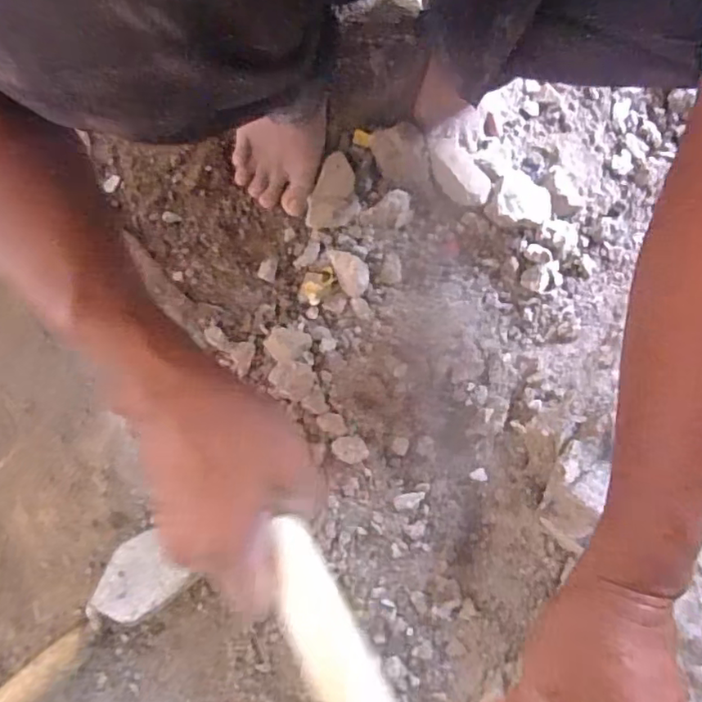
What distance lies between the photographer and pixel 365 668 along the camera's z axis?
10.93 inches

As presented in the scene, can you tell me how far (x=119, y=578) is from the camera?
0.531m

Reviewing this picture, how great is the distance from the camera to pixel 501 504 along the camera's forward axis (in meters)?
0.562

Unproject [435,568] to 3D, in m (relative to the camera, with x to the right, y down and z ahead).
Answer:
(0.077, 0.191, 0.559)

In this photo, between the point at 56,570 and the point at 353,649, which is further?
the point at 56,570

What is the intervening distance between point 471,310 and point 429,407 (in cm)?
11.8

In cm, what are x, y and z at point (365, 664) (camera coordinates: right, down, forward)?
(0.6, 13.5, 27.8)

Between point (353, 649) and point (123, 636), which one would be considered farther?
point (123, 636)

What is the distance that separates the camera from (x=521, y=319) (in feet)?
1.995

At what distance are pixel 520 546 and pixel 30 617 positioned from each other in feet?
1.446

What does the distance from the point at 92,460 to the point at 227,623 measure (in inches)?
7.65

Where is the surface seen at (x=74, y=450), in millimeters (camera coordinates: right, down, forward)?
(-264, 88, 566)

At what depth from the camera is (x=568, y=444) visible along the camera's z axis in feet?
1.670

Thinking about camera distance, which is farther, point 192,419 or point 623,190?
point 623,190

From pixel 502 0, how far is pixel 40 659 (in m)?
0.654

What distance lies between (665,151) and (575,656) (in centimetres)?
54.3

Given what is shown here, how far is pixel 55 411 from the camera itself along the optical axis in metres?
0.567

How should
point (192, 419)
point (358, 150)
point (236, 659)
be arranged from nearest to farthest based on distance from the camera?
1. point (192, 419)
2. point (236, 659)
3. point (358, 150)

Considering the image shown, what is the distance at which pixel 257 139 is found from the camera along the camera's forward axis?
0.590 meters

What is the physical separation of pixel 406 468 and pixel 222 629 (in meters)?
0.215

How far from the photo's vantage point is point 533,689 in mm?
338

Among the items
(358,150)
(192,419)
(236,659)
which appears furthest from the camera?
(358,150)

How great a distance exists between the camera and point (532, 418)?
56.0 centimetres
